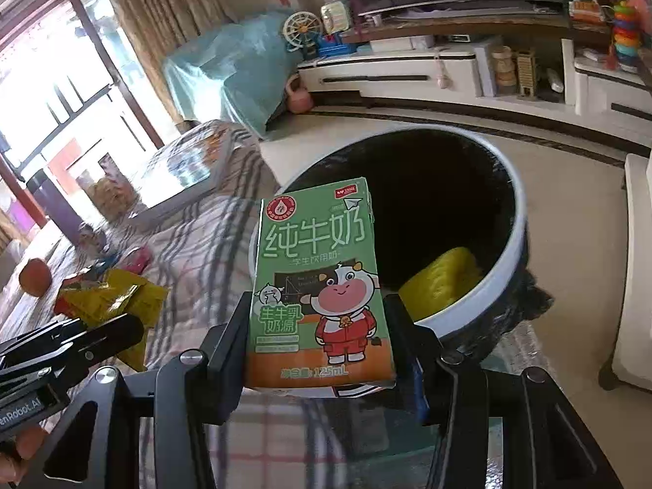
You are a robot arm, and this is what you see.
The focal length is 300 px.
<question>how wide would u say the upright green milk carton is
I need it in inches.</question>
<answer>1.8 in</answer>
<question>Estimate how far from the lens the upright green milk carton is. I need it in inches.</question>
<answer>3.9 in</answer>
